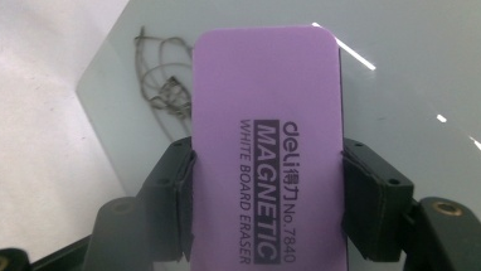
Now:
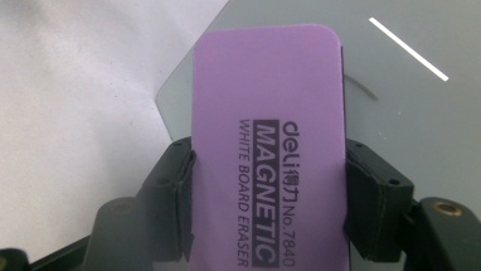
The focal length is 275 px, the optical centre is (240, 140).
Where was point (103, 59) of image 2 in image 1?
[26, 58]
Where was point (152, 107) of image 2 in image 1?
[73, 97]
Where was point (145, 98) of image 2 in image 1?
[66, 90]
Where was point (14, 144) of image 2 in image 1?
out of view
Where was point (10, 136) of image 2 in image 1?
out of view
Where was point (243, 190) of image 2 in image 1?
moved
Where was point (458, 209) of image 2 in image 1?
on the gripper
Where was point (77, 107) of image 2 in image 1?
out of view
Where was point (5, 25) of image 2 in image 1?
out of view
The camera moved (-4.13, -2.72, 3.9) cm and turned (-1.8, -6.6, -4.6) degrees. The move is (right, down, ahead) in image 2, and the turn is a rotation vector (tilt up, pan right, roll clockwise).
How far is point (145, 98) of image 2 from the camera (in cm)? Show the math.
Match in image 1: (66, 90)
Lens distortion: small
Without the rotation = (66, 90) rotated by (1.8, 6.6, 4.6) degrees = (111, 73)
Shift in x = 111 - 145 = -34 px
Pixels from centre = 111 - 240 = -129 px
Depth = (focal length * move right - pixels from centre * move ahead) / shift = (275 * (-4.13) - (-129) * 3.9) / (-34) = (-1135.75 - (-503.1)) / (-34) = -632.65 / (-34) = 18.6 cm
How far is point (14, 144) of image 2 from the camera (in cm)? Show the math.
Match in image 1: out of view, so can't triangulate
Depth by eye: about 13.0 cm
